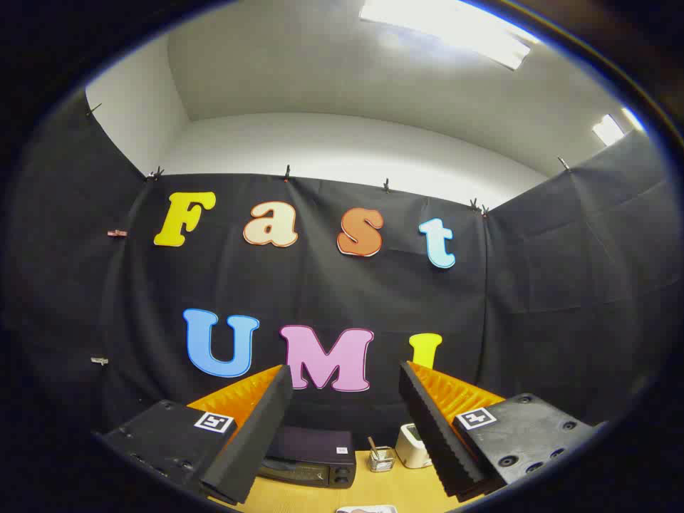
| the spot at (234,225) z distance from camera | 89.0 cm |
| the spot at (208,345) camera distance | 70.6 cm |
| the spot at (324,285) camera range | 85.9 cm |
| the spot at (295,343) depth (from camera) | 76.1 cm |
| the spot at (389,103) camera depth | 149.7 cm |
| the spot at (253,335) depth value | 75.2 cm |
| estimated 3D distance, the spot at (208,345) to the spot at (300,380) | 38.2 cm |
| depth reading for the spot at (300,380) | 70.6 cm |
